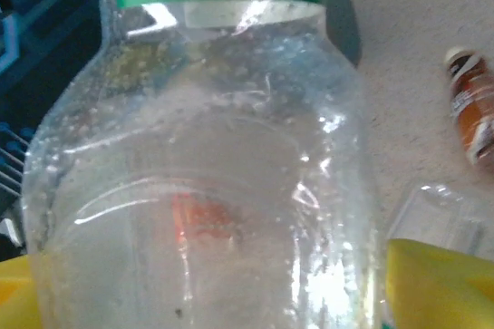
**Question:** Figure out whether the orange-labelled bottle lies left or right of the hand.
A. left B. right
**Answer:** B

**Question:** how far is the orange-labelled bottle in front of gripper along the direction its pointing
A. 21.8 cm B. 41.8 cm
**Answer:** A

